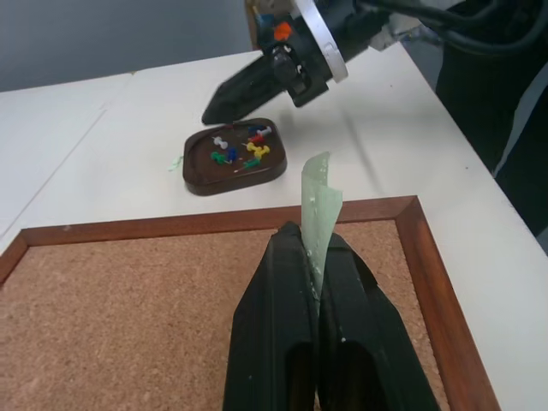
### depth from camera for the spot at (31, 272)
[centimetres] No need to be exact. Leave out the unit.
23

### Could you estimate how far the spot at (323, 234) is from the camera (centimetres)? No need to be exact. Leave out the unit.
8

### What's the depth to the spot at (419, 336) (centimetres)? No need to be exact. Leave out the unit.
16

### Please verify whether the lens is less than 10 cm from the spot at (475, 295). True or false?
False

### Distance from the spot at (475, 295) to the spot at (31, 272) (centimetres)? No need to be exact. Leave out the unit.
27

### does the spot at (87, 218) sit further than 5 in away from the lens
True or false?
True

